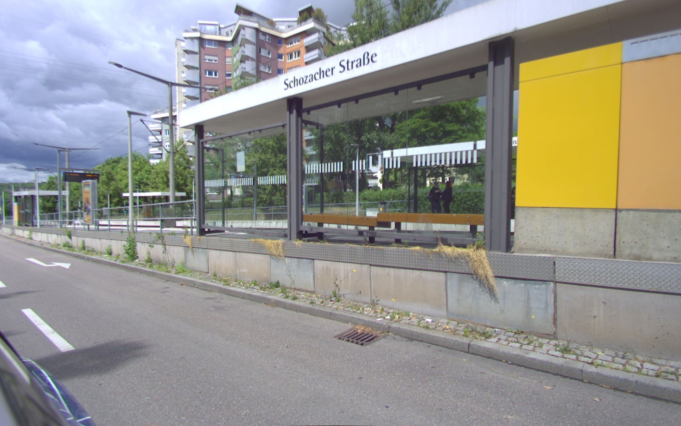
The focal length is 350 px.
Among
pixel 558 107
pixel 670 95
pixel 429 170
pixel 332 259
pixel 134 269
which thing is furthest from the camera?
pixel 429 170

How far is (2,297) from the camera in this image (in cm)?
689

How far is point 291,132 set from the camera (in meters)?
6.45

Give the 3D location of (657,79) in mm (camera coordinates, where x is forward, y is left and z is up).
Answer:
(3197, -2911, 1163)

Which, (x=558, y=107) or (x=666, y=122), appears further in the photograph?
(x=558, y=107)

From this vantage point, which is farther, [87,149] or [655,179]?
[87,149]

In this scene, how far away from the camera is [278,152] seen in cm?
3775

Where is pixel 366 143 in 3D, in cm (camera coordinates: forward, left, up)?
(3540, -311, 664)

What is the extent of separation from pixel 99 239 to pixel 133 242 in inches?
148

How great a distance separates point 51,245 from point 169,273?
1432 centimetres

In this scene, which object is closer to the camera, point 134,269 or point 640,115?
point 640,115

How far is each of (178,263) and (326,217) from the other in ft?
17.5

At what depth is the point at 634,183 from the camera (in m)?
3.32

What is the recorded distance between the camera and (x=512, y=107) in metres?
4.02

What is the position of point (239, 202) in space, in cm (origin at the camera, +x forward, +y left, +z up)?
(5041, 1359, 126)

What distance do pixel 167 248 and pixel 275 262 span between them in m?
4.77

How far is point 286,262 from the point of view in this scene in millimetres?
6455

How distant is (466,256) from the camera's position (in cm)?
427

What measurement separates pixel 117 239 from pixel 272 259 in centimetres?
872

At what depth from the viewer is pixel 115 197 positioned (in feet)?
257

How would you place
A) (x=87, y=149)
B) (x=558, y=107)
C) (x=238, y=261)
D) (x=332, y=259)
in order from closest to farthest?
(x=558, y=107) → (x=332, y=259) → (x=238, y=261) → (x=87, y=149)

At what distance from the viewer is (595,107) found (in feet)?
11.4

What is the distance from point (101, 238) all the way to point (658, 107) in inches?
639
